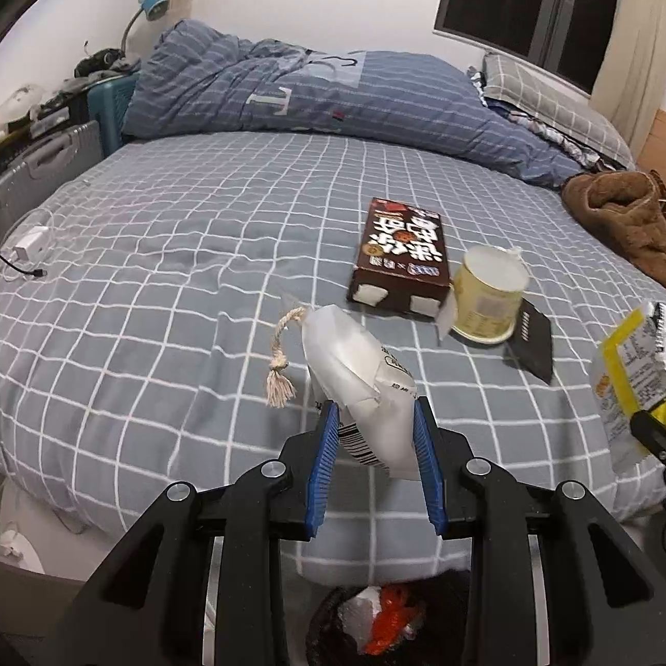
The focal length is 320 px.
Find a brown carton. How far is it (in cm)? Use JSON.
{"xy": [403, 254], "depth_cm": 30.0}
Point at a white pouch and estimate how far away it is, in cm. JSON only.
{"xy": [362, 378], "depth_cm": 12.7}
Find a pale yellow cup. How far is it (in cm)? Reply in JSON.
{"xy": [491, 295], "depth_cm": 26.2}
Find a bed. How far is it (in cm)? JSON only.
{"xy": [161, 285], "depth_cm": 27.1}
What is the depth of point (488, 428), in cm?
23.3
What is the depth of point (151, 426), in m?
0.184
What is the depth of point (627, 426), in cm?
15.6
